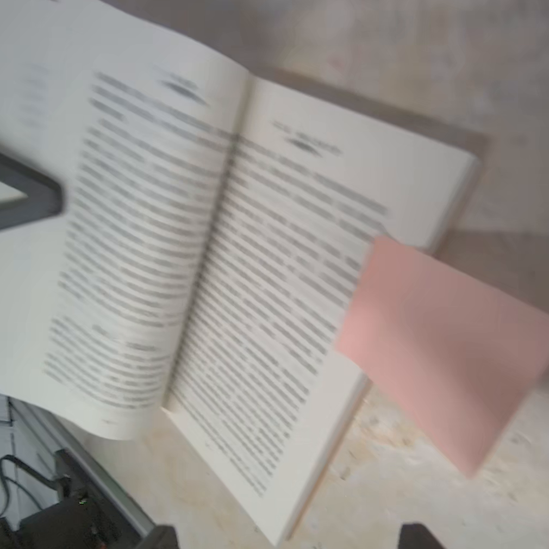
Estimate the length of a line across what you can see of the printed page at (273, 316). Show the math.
Actual span: about 21.8 cm
Edge pixels: (206, 460), (368, 117)
Apparent span = sqrt((368 - 206)^2 + (460 - 117)^2) = 379 px
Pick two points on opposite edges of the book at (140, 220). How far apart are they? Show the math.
Actual span: about 22.1 cm
Edge pixels: (44, 408), (225, 56)
Apparent span = sqrt((225 - 44)^2 + (408 - 56)^2) = 396 px
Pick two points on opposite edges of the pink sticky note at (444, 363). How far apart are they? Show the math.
Actual span: about 7.4 cm
Edge pixels: (347, 315), (522, 401)
Apparent span = sqrt((522 - 347)^2 + (401 - 315)^2) = 195 px
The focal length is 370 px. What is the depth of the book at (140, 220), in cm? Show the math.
Depth = focal length * actual span / apparent span = 370 * 22.1 / 396 = 20.6 cm
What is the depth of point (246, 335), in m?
0.21
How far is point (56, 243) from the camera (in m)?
0.20
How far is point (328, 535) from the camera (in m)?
0.20
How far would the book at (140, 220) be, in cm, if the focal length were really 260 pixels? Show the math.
Depth = focal length * actual span / apparent span = 260 * 22.1 / 396 = 14.5 cm
